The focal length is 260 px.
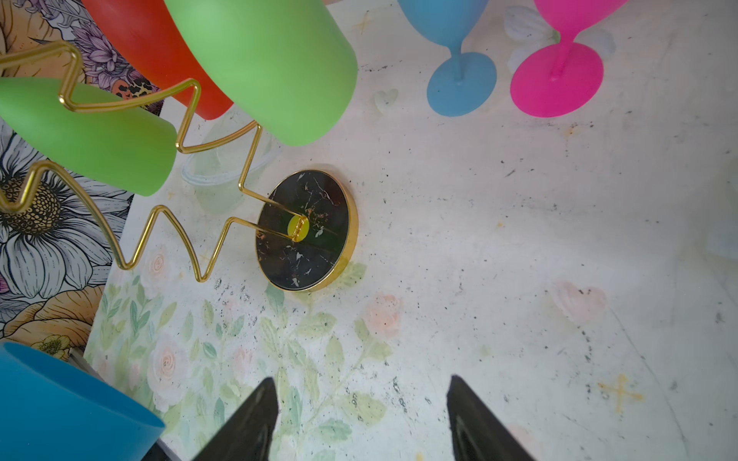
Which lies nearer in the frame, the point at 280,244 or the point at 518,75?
the point at 518,75

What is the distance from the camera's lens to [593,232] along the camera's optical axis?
0.22 meters

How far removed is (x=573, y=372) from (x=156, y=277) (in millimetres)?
634

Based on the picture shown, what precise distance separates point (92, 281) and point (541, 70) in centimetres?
90.7

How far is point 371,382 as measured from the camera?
11.07 inches

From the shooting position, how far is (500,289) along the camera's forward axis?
245 millimetres

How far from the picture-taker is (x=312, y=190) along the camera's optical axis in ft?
1.11

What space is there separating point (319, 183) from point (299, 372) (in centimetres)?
22.5

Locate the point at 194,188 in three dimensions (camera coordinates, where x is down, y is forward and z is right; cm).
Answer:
(-10.0, 49.7, -32.2)

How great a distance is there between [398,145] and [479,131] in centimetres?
9.1

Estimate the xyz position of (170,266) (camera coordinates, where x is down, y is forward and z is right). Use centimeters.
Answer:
(3.9, 48.4, -35.8)

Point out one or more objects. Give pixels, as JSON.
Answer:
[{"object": "wine glass rack", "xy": [308, 229]}]

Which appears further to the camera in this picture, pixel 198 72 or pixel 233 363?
pixel 233 363

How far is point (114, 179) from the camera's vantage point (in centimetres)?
24.2

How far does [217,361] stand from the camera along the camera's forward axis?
15.24 inches

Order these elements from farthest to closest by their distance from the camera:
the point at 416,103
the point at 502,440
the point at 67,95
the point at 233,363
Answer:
the point at 233,363 → the point at 416,103 → the point at 67,95 → the point at 502,440

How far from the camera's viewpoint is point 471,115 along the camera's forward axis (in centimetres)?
28.7

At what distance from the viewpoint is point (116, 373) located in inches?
19.49
